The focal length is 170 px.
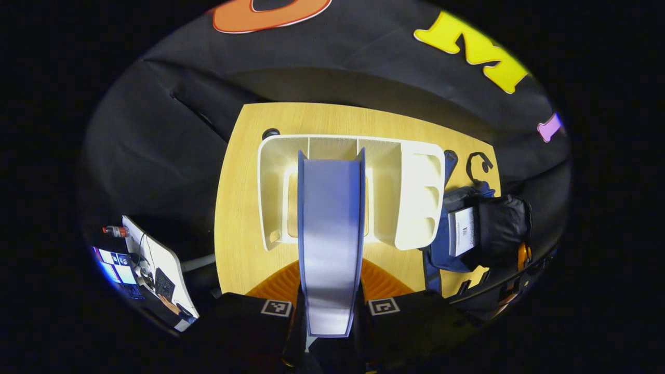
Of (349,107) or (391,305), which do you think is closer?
(391,305)

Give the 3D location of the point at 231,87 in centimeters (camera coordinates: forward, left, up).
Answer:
(33.3, 29.9, 34.6)

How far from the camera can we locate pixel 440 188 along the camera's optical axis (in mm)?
269

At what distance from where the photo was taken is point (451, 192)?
15.80 inches

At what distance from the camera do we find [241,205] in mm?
392

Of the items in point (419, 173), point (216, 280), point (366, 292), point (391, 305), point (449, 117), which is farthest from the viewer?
point (216, 280)

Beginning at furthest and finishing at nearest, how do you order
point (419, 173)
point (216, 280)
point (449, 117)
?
1. point (216, 280)
2. point (449, 117)
3. point (419, 173)

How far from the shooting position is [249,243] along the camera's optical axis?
37.9 centimetres

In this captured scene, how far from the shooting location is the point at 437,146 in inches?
10.15

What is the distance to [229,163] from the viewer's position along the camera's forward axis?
406 mm

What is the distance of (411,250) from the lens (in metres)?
0.417

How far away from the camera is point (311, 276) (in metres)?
0.096

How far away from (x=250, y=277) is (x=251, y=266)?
0.043 meters

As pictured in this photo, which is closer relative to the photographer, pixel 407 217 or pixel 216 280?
pixel 407 217

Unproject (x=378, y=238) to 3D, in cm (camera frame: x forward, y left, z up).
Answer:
(37.3, -11.5, -13.6)

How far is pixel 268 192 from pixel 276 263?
0.233m

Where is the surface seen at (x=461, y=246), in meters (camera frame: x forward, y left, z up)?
(0.375, -0.418, -0.212)

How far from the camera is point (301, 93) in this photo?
0.399m

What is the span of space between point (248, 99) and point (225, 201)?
1.247 ft

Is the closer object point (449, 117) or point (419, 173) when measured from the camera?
point (419, 173)

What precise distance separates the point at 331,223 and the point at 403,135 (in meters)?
0.479

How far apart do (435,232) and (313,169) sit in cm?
31.1

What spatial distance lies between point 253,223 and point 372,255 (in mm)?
333
